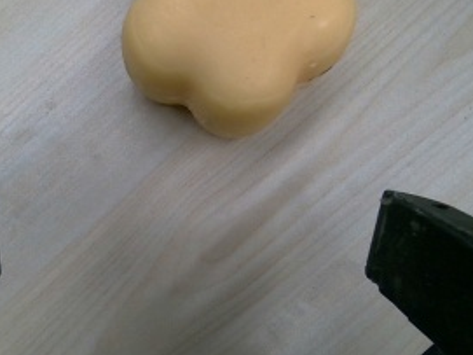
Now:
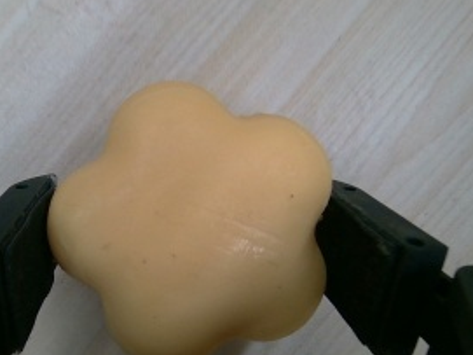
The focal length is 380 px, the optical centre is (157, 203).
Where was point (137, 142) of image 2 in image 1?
out of view
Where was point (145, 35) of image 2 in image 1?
out of view
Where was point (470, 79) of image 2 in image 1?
out of view
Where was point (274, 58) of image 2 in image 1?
out of view
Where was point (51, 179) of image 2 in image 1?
on the gripper
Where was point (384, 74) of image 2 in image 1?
out of view
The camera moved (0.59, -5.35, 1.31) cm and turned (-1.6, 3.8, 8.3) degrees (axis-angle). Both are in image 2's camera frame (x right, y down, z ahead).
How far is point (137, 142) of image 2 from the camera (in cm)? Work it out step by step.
Same point in image 1: out of view, so can't triangulate
Estimated depth ~ 8.2 cm
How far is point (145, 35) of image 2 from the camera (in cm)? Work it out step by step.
Same point in image 1: out of view, so can't triangulate
Estimated depth ~ 11.8 cm
